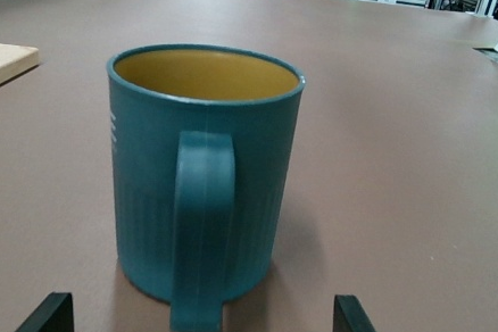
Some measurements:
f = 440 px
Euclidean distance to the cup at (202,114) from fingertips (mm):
72
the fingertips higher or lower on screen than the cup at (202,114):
lower
